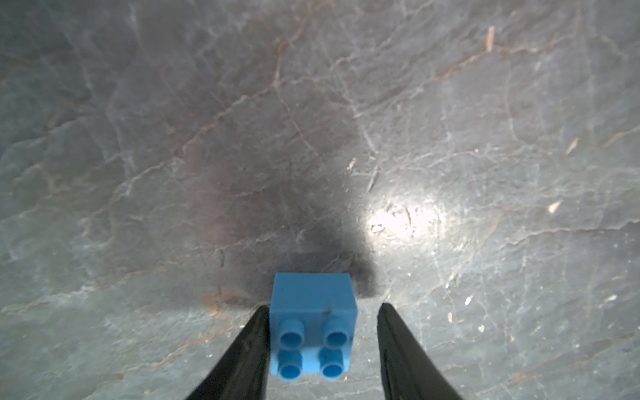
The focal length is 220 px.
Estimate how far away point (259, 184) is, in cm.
8.2
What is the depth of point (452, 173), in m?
0.086
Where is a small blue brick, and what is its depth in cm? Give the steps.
Pixel: (314, 309)
Opposite edges: (270, 326), (354, 327)
Span in the image = sqrt((354 - 270)**2 + (327 - 326)**2) = 84 px
True span ~ 3.1 cm
Distance = focal length * true span / span in the image = 220 * 3.1 / 84 = 8.1 cm
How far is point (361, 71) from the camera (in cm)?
7.1
